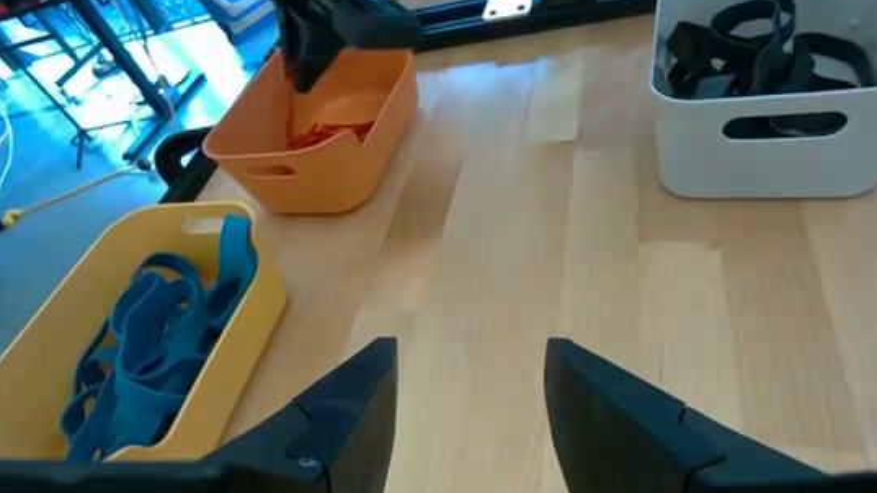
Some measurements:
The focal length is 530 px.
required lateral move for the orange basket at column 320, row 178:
left
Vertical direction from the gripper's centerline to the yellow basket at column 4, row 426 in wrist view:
down
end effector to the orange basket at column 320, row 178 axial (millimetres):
323
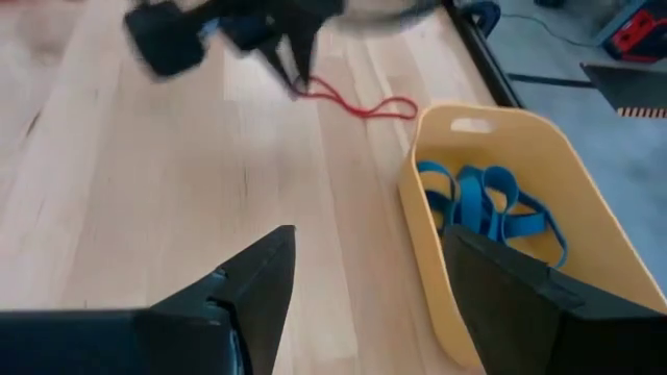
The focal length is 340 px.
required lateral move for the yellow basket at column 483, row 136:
right
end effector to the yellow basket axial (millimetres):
214
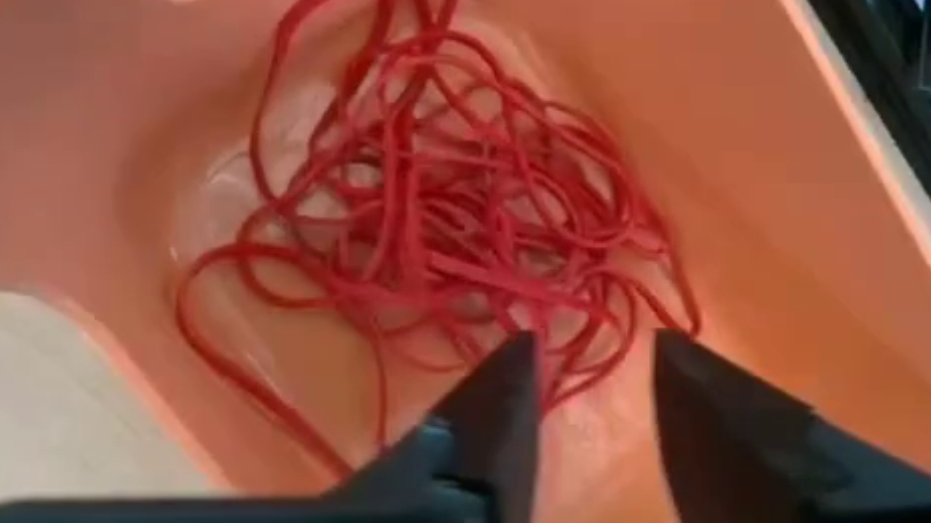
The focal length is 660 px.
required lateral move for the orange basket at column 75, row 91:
left
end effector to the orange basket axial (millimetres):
19
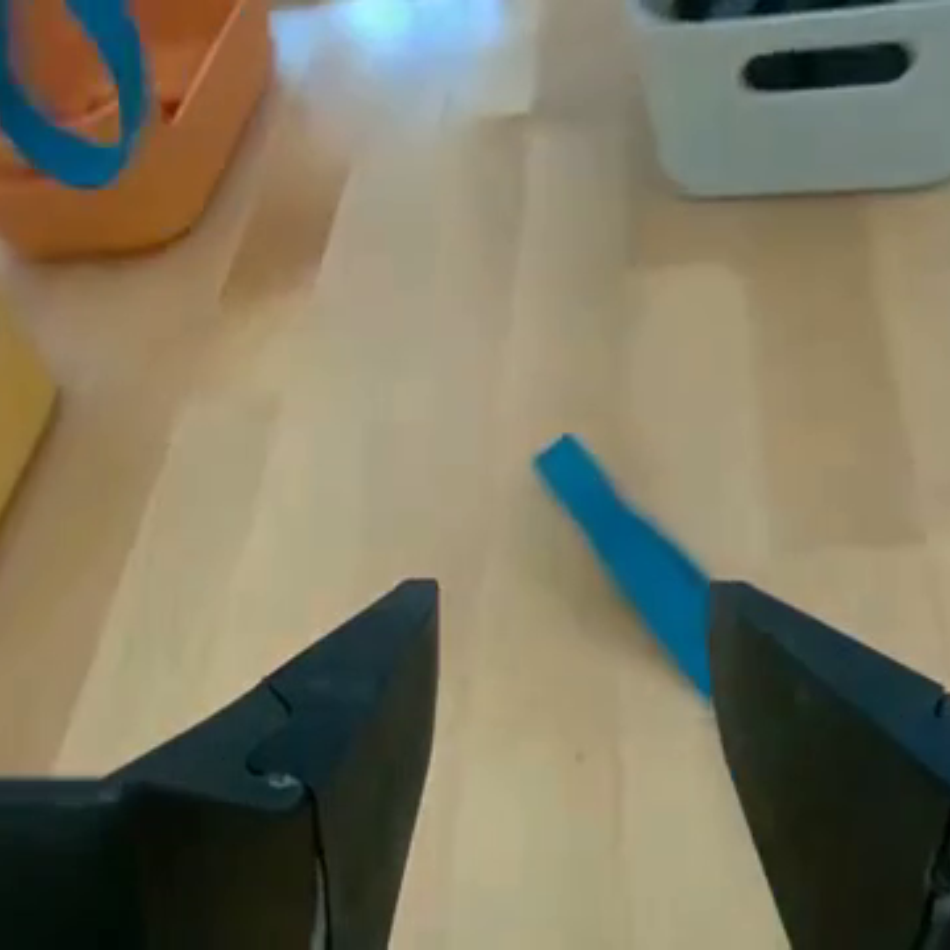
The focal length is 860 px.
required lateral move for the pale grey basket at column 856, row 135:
right
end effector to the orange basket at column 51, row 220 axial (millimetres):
330
